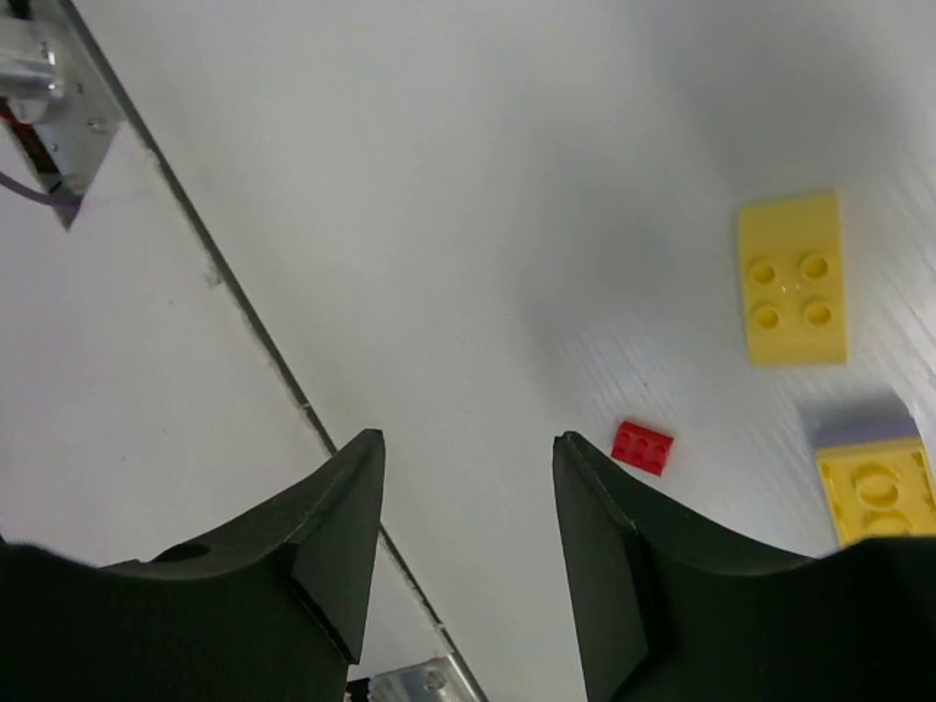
does the square yellow brick near [787, 237] fall within 10 inches of gripper tips
Answer yes or no. yes
State whether the tiny red brick near [641, 446] appears left or right of the gripper. right
If the hand keeps moving straight where it points, how far until the fingertips are level with the tiny red brick near [641, 446]? I need it in inches. A rough figure will do. around 2 inches
